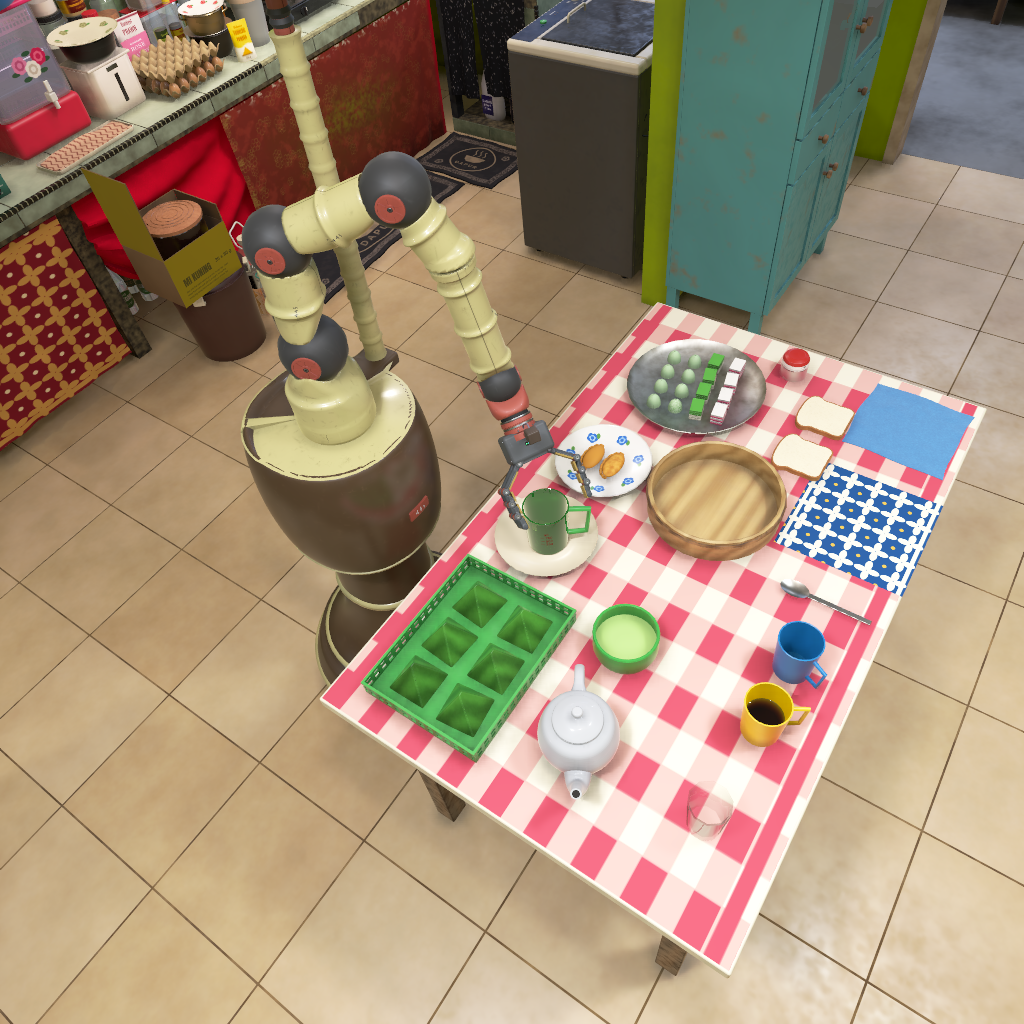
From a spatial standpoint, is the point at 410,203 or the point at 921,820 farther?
the point at 921,820

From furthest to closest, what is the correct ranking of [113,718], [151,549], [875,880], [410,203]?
1. [151,549]
2. [113,718]
3. [875,880]
4. [410,203]

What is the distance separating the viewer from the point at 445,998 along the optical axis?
186.1cm

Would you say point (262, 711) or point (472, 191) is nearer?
point (262, 711)

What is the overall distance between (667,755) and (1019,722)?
1.308 meters

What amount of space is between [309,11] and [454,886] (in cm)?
352.2

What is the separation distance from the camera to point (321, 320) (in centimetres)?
145.5

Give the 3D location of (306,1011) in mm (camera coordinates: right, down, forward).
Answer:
(-477, 1160, 1870)

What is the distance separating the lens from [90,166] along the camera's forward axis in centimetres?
286.0

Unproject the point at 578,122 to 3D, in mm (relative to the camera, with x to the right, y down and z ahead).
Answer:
(250, -1463, 3026)

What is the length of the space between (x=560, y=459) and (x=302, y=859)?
4.050 ft

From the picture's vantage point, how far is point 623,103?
2.866 meters

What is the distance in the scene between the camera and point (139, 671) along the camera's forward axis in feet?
8.118

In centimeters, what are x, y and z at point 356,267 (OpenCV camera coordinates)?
(-30.2, -47.5, 156.4)

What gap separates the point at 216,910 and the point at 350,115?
3.355m

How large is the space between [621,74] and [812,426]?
1.665 m

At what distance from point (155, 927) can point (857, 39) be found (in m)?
3.254

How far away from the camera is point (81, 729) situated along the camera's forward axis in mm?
2369

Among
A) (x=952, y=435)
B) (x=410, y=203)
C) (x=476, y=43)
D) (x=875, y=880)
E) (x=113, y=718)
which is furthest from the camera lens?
(x=476, y=43)

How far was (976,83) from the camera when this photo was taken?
4234 mm

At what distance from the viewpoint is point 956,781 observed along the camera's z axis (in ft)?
6.755

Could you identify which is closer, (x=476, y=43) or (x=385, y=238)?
(x=385, y=238)

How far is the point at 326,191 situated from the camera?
4.079 ft
